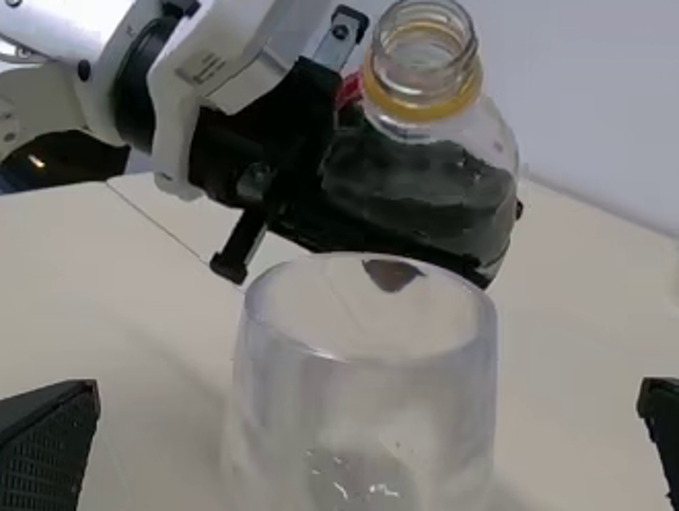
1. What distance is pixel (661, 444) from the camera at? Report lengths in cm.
10.0cm
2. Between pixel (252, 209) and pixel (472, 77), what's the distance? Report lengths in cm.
8.9cm
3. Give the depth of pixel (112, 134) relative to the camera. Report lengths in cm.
30.3cm
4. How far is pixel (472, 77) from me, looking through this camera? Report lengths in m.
0.236m
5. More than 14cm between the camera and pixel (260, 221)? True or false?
true
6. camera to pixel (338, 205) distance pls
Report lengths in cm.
26.7cm
